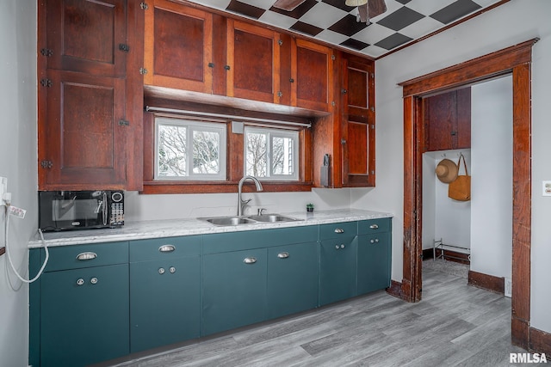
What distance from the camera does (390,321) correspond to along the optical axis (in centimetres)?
261

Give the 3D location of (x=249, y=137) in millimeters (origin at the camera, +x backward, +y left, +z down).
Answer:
(-3107, 277, -482)

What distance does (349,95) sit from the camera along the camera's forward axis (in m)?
3.23

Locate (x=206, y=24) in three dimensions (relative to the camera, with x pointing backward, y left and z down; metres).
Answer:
(-2.38, 0.56, -1.29)

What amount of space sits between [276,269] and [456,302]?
6.50 feet

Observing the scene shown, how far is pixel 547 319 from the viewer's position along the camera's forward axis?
2.07 m

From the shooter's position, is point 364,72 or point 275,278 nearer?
point 275,278

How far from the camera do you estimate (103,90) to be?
2035mm

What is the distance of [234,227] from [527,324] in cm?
227

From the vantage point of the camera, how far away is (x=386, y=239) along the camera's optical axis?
3.22 m

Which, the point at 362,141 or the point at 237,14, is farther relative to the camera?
the point at 362,141

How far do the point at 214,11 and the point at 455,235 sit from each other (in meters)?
4.55

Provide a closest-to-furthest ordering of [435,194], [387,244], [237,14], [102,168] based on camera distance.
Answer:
[102,168] < [237,14] < [387,244] < [435,194]

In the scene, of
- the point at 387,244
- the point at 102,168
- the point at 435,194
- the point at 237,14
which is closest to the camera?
the point at 102,168

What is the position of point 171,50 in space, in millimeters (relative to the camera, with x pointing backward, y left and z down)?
(-2264, 798, -1027)

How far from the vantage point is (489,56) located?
2.38 metres

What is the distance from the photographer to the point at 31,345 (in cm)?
168

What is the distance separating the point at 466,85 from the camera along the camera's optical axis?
2.67 meters

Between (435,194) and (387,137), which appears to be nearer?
(387,137)

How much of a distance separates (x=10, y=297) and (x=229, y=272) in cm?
126

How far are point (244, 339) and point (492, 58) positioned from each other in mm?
2998

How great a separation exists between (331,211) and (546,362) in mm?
2047

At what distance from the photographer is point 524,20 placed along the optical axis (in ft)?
7.25
